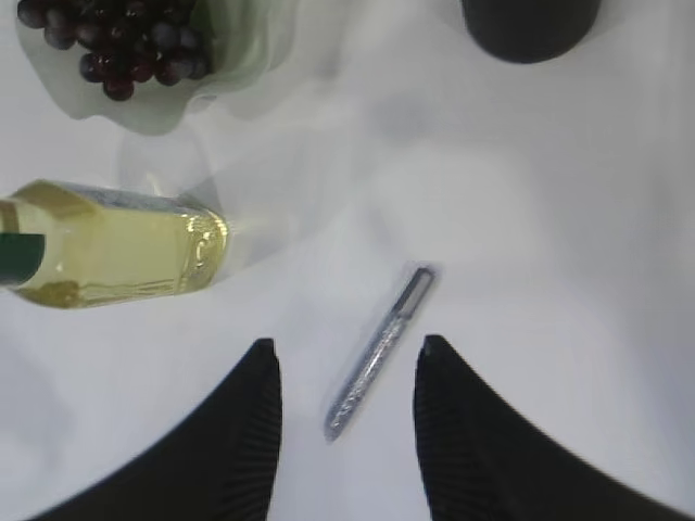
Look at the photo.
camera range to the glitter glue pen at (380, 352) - 339 mm
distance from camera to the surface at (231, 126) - 384 mm
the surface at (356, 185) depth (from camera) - 355 mm
